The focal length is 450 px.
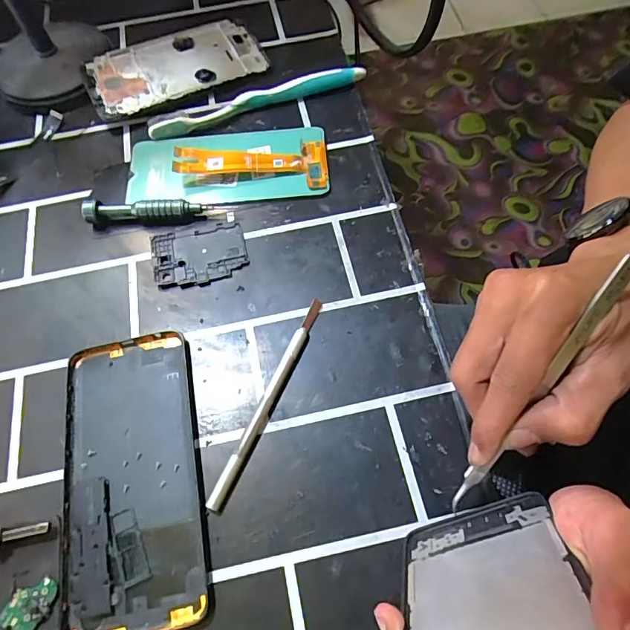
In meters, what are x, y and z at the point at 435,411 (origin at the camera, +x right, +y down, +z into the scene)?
(0.072, 0.058, 0.269)

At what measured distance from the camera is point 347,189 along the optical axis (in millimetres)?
344

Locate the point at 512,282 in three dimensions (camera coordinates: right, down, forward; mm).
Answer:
(93, -15, 210)

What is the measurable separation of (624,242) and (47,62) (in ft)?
1.49

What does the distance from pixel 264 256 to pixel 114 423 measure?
146 mm

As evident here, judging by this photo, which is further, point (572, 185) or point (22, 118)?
point (572, 185)

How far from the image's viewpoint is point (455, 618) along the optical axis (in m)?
0.17

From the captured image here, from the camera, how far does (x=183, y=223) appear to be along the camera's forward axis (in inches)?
13.11

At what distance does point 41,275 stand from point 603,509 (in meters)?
0.36

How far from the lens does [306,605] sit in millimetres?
230

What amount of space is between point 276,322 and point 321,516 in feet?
0.40

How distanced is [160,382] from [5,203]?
20.7 centimetres

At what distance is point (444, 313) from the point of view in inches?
22.15

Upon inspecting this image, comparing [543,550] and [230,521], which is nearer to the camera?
[543,550]

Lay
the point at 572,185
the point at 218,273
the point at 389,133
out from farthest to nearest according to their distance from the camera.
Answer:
1. the point at 389,133
2. the point at 572,185
3. the point at 218,273

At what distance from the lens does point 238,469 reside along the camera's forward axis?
25.5cm

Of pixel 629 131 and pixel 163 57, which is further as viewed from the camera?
pixel 163 57

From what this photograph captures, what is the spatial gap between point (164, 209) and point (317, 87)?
171 mm

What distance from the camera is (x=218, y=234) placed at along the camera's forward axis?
32.9cm

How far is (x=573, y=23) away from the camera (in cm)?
165.0

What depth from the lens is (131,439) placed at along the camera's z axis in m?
0.27

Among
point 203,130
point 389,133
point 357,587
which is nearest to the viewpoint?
point 357,587

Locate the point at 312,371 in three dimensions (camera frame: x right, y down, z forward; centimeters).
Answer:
(-0.2, 3.6, 28.2)
